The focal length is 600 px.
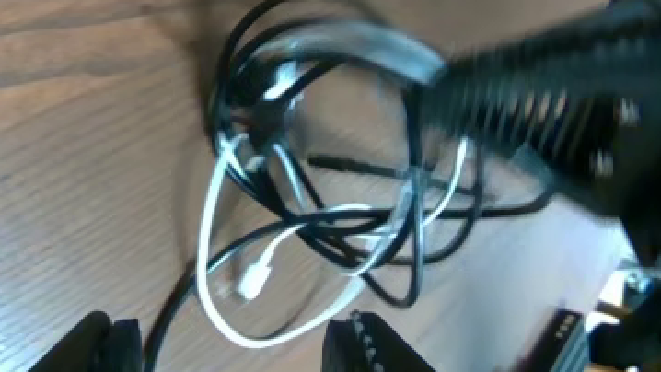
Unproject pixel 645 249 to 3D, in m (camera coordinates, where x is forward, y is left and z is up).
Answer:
(0.218, -0.102, -0.020)

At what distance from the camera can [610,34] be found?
0.212 m

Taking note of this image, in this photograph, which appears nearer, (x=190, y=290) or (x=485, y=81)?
(x=485, y=81)

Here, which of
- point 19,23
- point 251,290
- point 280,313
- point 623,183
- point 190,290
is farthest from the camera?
point 280,313

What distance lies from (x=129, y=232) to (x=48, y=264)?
0.036 meters

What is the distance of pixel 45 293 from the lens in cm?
21.3

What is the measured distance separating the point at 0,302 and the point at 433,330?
0.318 m

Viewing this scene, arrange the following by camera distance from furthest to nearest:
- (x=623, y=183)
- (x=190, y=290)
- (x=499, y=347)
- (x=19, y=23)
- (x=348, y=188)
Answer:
(x=499, y=347) > (x=348, y=188) > (x=190, y=290) > (x=623, y=183) > (x=19, y=23)

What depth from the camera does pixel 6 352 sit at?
0.204 metres

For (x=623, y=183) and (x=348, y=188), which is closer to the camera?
(x=623, y=183)

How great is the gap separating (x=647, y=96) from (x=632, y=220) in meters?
0.047

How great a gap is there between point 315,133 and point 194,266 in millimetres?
101

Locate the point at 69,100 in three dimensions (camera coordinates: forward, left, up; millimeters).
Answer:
(211, 98, 32)

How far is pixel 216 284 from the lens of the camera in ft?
0.923

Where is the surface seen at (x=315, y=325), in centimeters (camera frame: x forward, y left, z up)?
(34.3, 1.0, -7.7)

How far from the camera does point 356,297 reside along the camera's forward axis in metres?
0.370

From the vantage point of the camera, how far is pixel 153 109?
0.242m

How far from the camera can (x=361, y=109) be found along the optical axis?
35.6 cm

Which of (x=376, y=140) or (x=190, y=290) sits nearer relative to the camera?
(x=190, y=290)

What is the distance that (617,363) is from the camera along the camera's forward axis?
190.5cm

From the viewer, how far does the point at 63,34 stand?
0.206m

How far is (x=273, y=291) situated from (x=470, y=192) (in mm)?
216

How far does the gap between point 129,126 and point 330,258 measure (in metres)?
0.144
